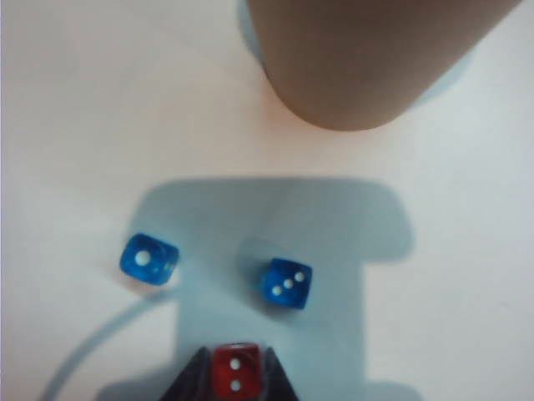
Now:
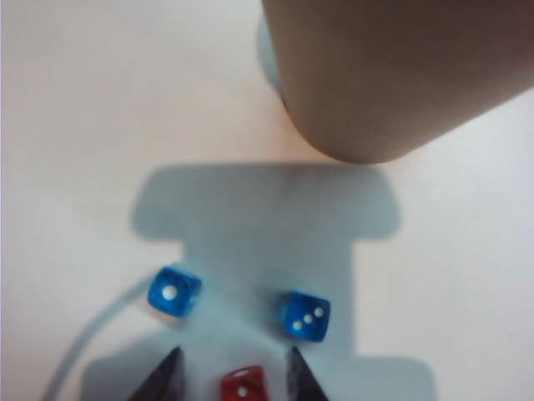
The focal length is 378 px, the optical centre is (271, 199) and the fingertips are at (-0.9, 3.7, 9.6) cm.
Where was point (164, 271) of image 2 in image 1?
[138, 237]
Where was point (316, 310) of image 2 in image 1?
[297, 274]
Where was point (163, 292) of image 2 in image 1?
[135, 258]
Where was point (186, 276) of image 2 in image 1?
[162, 243]
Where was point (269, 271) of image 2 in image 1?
[249, 241]
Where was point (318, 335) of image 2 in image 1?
[299, 302]
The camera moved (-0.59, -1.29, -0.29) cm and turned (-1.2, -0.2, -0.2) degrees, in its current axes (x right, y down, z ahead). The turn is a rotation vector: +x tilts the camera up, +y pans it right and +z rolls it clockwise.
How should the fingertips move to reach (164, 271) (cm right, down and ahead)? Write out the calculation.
In image 1: (138, 237)
Lens distortion: small
With the camera's turn undone = (138, 237) rotated by (1.2, 0.2, 0.2) degrees = (140, 229)
Disparity in y = 229 - 271 = -42 px
Pixels from centre = 229 - 199 = 30 px
Depth = (focal length * move down - pixels from centre * move ahead) / disparity = (378 * (-1.29) - 30 * (-0.29)) / (-42) = (-487.62 - (-8.7)) / (-42) = -478.92 / (-42) = 11.4 cm
Right of the camera = (x - centre x) * depth / focal length = (164 - 271) * 11.4 / 378 = -3.2 cm
Down from the camera = (y - centre y) * depth / focal length = (271 - 199) * 11.4 / 378 = 2.2 cm
From the fingertips = (right, down, depth) - fingertips = (-3.2, 2.2, 11.4) - (-0.9, 3.7, 9.6) = (-2.3, -1.5, 1.8) cm
Between the fingers? no
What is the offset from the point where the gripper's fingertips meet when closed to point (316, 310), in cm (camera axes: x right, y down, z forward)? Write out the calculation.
In image 1: (297, 274)
Lens distortion: small
With the camera's turn undone = (297, 274) rotated by (1.2, 0.2, 0.2) degrees = (298, 266)
Disparity in y = 266 - 310 = -44 px
Pixels from centre = 266 - 199 = 67 px
Depth = (focal length * move down - pixels from centre * move ahead) / disparity = (378 * (-1.29) - 67 * (-0.29)) / (-44) = (-487.62 - (-19.43)) / (-44) = -468.19 / (-44) = 10.6 cm
Right of the camera = (x - centre x) * depth / focal length = (316 - 271) * 10.6 / 378 = 1.3 cm
Down from the camera = (y - centre y) * depth / focal length = (310 - 199) * 10.6 / 378 = 3.1 cm
From the fingertips = (right, down, depth) - fingertips = (1.3, 3.1, 10.6) - (-0.9, 3.7, 9.6) = (2.2, -0.6, 1.0) cm
Between the fingers? maybe
